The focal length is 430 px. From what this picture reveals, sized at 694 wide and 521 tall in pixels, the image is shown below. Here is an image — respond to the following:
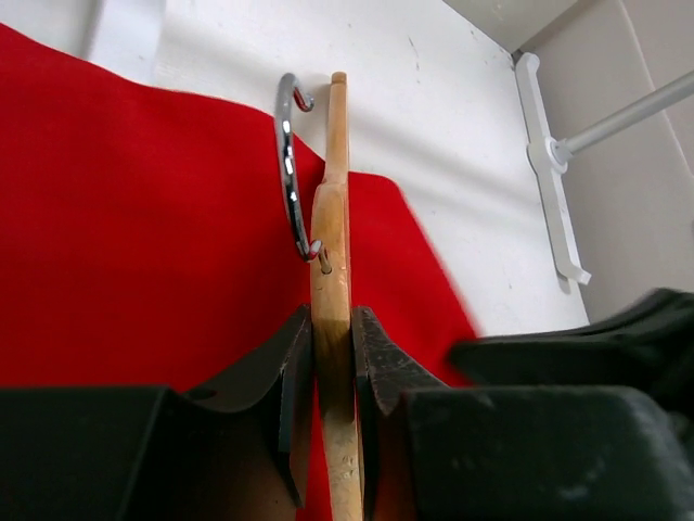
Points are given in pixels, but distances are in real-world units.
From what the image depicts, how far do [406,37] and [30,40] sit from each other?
0.368 meters

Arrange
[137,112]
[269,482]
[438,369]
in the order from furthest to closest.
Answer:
[438,369]
[137,112]
[269,482]

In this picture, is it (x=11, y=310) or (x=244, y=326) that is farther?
(x=244, y=326)

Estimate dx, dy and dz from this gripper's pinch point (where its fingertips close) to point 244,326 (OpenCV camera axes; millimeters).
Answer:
(-45, 13, 56)

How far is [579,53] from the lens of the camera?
2.109 ft

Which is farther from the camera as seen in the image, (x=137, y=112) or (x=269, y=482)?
(x=137, y=112)

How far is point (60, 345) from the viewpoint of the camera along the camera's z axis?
0.158m

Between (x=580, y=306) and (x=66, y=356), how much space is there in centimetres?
55.5

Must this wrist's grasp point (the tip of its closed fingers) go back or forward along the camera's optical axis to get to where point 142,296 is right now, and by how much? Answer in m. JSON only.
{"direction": "forward", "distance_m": 0.032}

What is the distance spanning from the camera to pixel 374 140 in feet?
1.190

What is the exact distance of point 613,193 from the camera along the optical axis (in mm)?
588

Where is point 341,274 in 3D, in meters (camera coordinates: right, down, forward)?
(-0.003, 0.002, 0.132)

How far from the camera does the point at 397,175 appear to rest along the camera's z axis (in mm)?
369

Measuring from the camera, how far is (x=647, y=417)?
0.032 metres

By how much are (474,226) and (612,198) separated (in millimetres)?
296

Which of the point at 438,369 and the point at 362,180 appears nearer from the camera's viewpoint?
the point at 438,369

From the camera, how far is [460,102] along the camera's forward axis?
0.492 m

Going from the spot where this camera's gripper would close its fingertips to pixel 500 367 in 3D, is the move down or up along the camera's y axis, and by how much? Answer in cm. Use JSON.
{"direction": "down", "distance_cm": 3.5}

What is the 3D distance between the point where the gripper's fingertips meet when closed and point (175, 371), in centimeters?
8.2

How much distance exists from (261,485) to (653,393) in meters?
0.197

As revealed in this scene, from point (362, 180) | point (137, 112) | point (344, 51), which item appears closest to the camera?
point (137, 112)

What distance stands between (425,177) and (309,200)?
0.581ft

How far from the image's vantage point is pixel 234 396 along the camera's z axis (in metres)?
0.071

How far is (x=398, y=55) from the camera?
43.3cm

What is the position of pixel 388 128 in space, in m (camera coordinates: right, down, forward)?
(0.035, -0.124, 0.382)

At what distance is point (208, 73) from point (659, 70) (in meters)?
0.603

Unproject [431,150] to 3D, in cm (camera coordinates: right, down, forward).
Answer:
(8.0, -11.5, 41.8)
